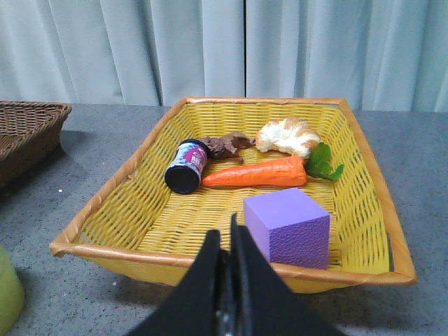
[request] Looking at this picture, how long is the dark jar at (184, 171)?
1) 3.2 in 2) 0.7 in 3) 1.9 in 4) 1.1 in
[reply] 1) 3.2 in
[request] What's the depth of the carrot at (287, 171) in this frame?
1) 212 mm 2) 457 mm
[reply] 2) 457 mm
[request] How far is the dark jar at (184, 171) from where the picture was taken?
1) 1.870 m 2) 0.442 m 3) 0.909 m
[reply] 2) 0.442 m
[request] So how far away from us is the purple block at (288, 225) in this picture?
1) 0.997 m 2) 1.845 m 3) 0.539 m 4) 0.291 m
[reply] 4) 0.291 m
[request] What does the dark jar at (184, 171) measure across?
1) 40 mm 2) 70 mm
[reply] 1) 40 mm
